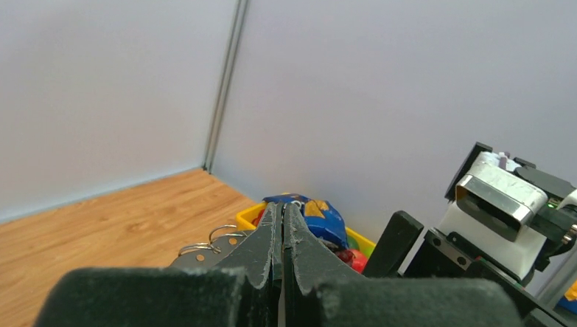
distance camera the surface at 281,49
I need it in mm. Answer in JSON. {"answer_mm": 939}
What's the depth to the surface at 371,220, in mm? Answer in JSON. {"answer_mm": 900}
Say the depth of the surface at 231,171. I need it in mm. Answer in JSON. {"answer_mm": 1122}
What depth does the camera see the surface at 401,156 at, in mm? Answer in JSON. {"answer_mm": 829}
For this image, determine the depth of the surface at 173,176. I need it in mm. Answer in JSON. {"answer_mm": 1000}
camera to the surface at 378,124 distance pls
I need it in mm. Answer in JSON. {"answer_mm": 844}
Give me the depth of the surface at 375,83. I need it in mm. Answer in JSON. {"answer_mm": 828}
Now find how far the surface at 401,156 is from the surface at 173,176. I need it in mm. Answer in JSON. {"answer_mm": 681}
